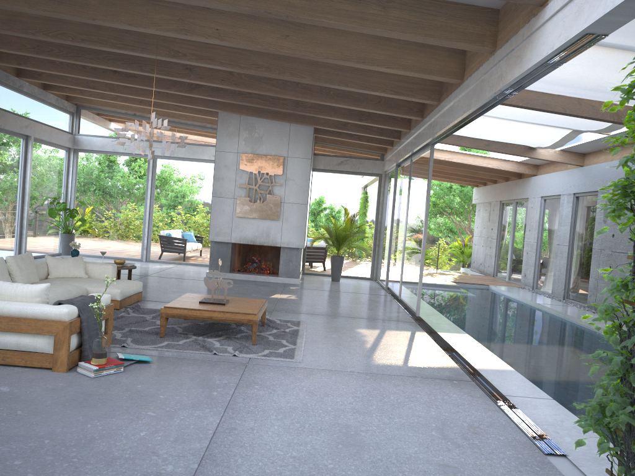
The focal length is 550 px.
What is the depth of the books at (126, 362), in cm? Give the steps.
Opposite edges: (117, 354), (138, 361)
True span ≈ 19.3 cm
Apparent span = √((138 - 117)² + (361 - 354)²) = 22 px
Distance from the camera = focal length × true span / apparent span = 550 × 19.3 / 22 = 482.5 cm
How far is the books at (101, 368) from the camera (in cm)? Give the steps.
Opposite edges: (77, 367), (124, 366)
True span ≈ 38.4 cm
Apparent span = √((124 - 77)² + (367 - 366)²) = 47 px
Distance from the camera = focal length × true span / apparent span = 550 × 38.4 / 47 = 449.4 cm
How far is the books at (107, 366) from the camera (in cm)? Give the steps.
Opposite edges: (79, 367), (120, 360)
True span ≈ 34.5 cm
Apparent span = √((120 - 79)² + (367 - 360)²) = 42 px
Distance from the camera = focal length × true span / apparent span = 550 × 34.5 / 42 = 451.8 cm
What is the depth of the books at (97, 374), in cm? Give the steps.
Opposite edges: (77, 371), (123, 371)
True span ≈ 38.3 cm
Apparent span = 123 - 77 = 46 px
Distance from the camera = focal length × true span / apparent span = 550 × 38.3 / 46 = 457.9 cm
